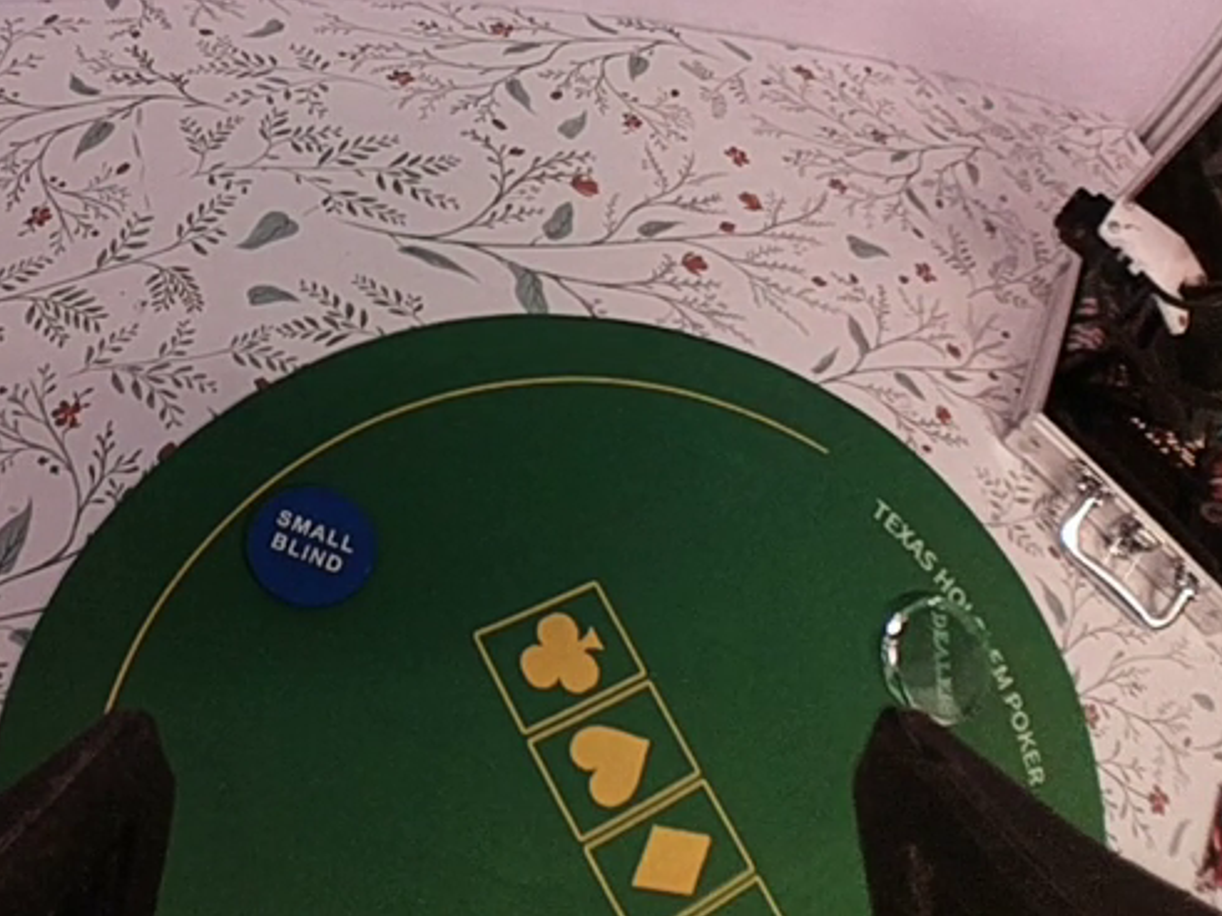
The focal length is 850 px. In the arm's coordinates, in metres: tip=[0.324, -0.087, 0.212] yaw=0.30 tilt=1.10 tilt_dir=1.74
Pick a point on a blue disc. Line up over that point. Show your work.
Blue disc: pixel (309, 536)
Spot straight below the gripper: (371, 834)
Gap right in the image ≈ -0.030 m
Gap up in the image ≈ 0.110 m
Image right, in the arm's axes = (cos(yaw), sin(yaw)) = (cos(0.30), sin(0.30)) = (0.955, 0.296)
Image up, in the arm's axes = (-sin(yaw), cos(yaw)) = (-0.296, 0.955)
Move = gap right · image right + gap up · image up = -0.030 · (0.955, 0.296) + 0.110 · (-0.296, 0.955) = (-0.061, 0.096) m
Goal = tip + move = (0.324, -0.087) + (-0.061, 0.096) = (0.263, 0.009) m
Length of the move = √((-0.061)² + 0.096²) = 0.114 m
Lined up before moving (within 0.02 m)? 0.114 ≥ 0.02, so no
